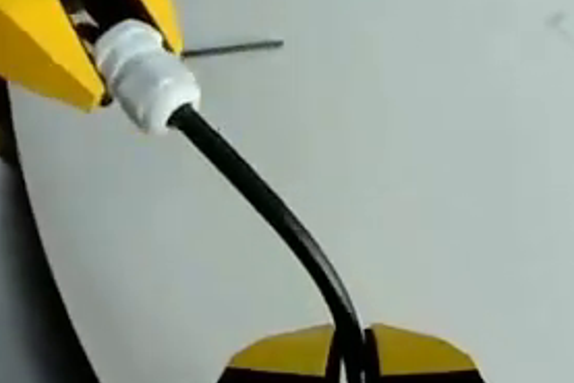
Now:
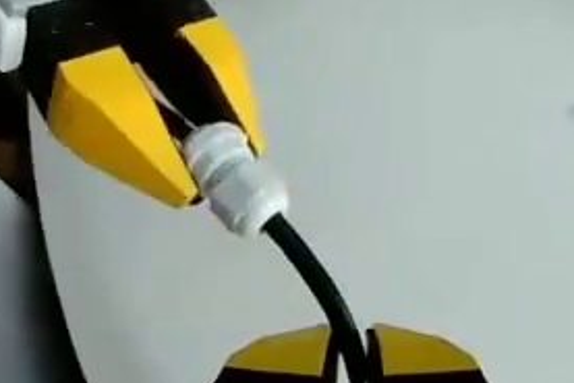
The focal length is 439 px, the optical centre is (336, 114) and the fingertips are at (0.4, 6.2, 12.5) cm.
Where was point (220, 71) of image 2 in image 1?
out of view
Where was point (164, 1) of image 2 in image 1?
out of view
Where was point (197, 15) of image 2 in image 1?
out of view
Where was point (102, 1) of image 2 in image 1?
out of view
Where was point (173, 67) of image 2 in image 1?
out of view
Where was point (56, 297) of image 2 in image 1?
[47, 266]
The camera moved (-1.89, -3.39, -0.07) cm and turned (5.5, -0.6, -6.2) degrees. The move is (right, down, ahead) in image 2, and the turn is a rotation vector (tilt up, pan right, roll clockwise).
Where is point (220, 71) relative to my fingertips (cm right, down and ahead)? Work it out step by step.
Same point in image 1: out of view, so can't triangulate
Depth by eye ≈ 13.1 cm
Right of the camera = (x - centre x) * depth / focal length = (220 - 336) * 13.1 / 439 = -3.5 cm
Down from the camera = (y - centre y) * depth / focal length = (71 - 114) * 13.1 / 439 = -1.3 cm
Offset = (right, down, depth) - fingertips = (-3.5, -1.3, 13.1) - (0.4, 6.2, 12.5) = (-3.9, -7.5, 0.6) cm
Between the fingers? no
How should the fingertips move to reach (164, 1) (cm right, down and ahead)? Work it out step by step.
Same point in image 1: out of view, so can't triangulate
Depth by eye ≈ 13.4 cm
Right of the camera ≈ -5.7 cm
Down from the camera ≈ -3.8 cm
Offset = (right, down, depth) - fingertips = (-5.7, -3.8, 13.4) - (0.4, 6.2, 12.5) = (-6.1, -10.0, 0.9) cm
Between the fingers? no
